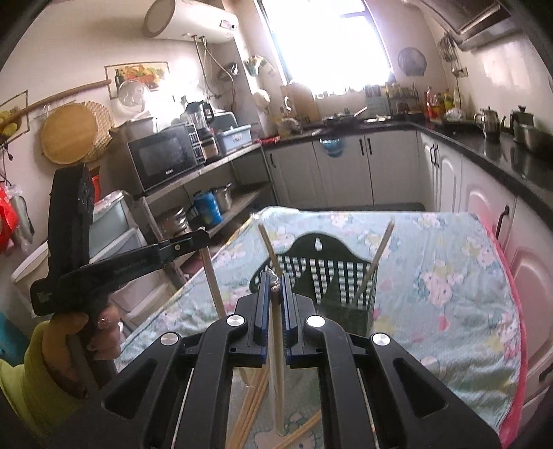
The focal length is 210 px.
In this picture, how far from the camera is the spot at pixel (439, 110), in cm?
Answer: 109.4 centimetres
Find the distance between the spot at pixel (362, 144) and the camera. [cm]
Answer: 139.5 centimetres
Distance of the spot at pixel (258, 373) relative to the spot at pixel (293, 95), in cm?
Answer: 222.1 centimetres
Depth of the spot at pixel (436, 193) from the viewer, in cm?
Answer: 96.0 centimetres
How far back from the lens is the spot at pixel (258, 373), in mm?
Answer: 274 millimetres
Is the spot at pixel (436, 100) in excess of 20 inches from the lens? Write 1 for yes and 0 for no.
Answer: 1
